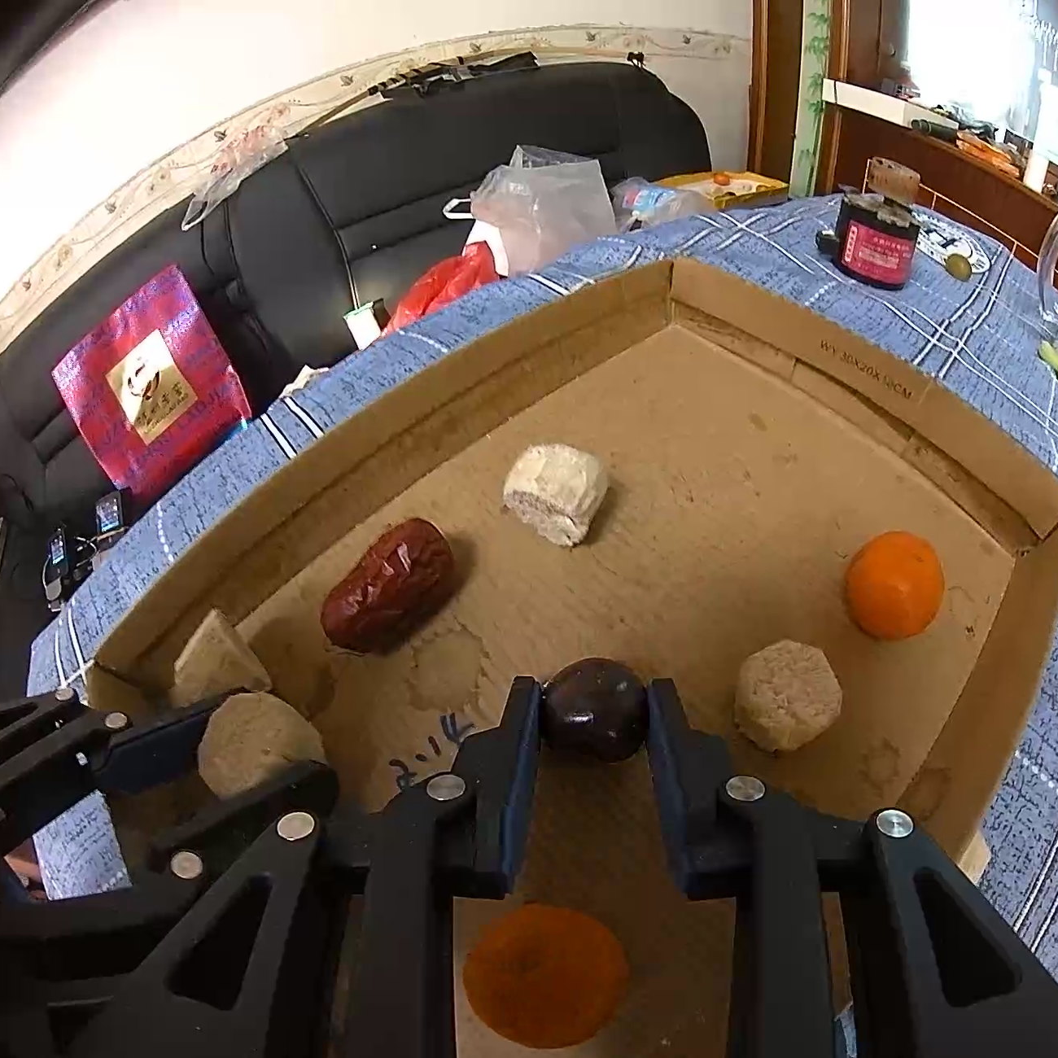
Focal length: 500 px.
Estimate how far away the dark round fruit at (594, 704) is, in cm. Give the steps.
True size ≈ 2.5 cm
Opposite edges: (594, 657), (594, 760)
Apparent size = 760 - 657 = 103 px
Distance = focal length × true size / apparent size = 500 × 2.5 / 103 = 12.1 cm
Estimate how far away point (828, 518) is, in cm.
16.1
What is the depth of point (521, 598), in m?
0.151
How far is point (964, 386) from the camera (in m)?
0.202
